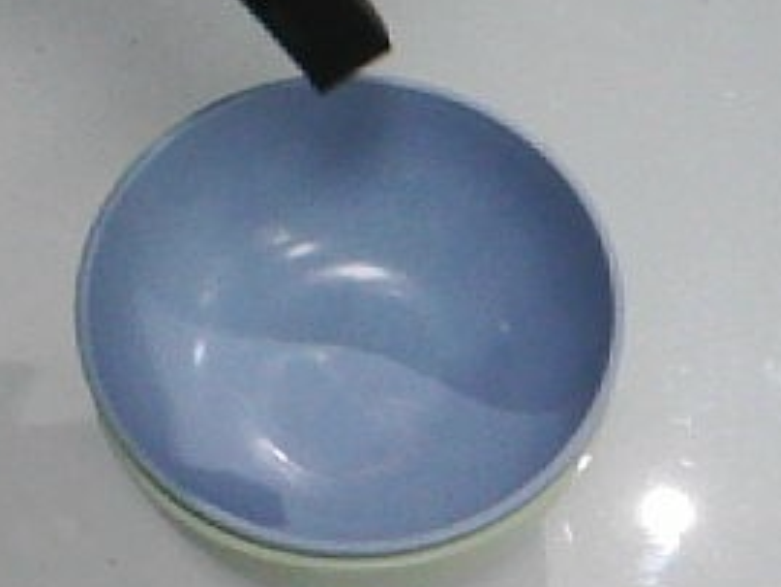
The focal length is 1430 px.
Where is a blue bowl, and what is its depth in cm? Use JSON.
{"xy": [349, 297], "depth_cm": 41.0}
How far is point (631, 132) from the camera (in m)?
0.491
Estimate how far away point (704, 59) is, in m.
0.510
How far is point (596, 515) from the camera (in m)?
0.406
